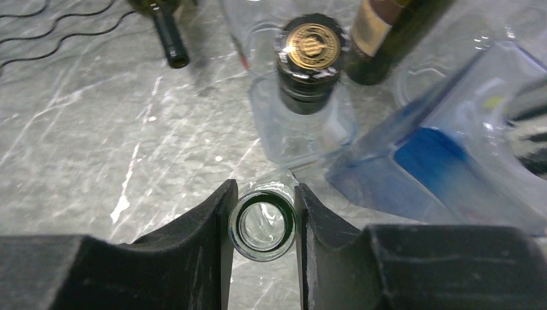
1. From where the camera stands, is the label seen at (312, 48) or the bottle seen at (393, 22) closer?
The label.
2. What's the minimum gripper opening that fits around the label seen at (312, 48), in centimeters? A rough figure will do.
2 cm.
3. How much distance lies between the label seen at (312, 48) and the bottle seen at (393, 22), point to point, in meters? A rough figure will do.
0.18 m.
